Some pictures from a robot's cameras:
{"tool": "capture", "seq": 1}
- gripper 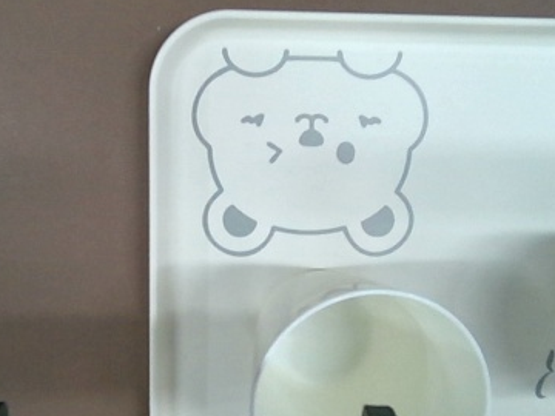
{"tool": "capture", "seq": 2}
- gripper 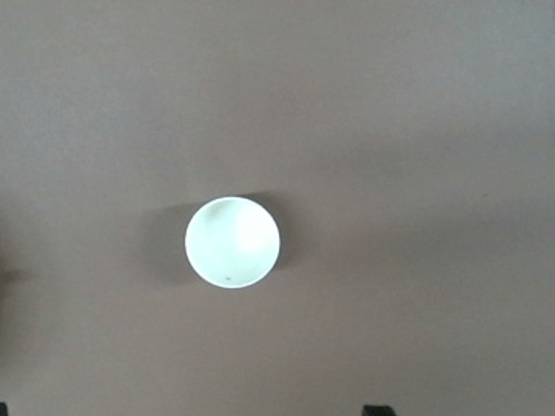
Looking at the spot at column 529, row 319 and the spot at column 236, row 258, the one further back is the spot at column 529, row 319.
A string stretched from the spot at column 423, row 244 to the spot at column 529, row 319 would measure 5.3 inches.
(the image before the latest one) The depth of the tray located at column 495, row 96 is 10.8 inches.
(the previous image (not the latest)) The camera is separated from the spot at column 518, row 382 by 11.4 inches.
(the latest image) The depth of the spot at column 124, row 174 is 22.0 inches.
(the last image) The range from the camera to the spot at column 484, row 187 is 23.4 inches.
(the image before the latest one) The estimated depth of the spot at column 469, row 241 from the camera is 11.0 inches.
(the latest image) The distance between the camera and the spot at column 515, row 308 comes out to 24.1 inches.
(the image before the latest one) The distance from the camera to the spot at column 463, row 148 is 10.8 inches.
